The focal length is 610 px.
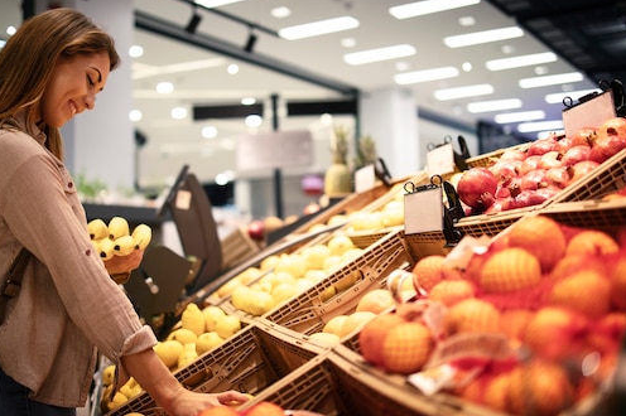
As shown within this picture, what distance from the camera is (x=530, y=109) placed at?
14616 millimetres

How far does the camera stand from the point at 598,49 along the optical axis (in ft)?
28.1

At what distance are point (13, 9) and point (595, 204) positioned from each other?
784cm

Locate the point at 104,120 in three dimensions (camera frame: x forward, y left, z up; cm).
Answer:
(740, 257, 108)

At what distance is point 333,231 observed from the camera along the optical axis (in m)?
3.19

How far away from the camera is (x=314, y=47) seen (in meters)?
10.4

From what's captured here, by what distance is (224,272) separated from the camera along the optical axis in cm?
355

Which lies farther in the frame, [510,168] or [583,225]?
[510,168]

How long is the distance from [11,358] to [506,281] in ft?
3.28

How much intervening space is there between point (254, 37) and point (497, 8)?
3450 mm

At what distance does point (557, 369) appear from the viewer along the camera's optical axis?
0.71 meters

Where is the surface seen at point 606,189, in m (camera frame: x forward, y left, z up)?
(1.51, -0.71, 0.04)

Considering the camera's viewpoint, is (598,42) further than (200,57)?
No

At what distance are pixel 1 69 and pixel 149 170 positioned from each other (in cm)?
1936

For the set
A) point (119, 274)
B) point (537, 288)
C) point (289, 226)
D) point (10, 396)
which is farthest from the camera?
point (289, 226)

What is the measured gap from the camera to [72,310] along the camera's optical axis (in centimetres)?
128

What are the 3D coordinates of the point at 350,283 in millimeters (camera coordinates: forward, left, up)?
(2110, -127, -258)

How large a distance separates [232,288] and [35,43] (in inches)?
74.0

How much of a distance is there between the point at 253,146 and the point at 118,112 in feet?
9.17

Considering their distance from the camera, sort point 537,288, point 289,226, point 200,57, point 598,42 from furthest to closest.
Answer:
point 200,57
point 598,42
point 289,226
point 537,288

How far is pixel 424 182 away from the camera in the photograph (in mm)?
2759

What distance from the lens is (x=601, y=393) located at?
688 millimetres
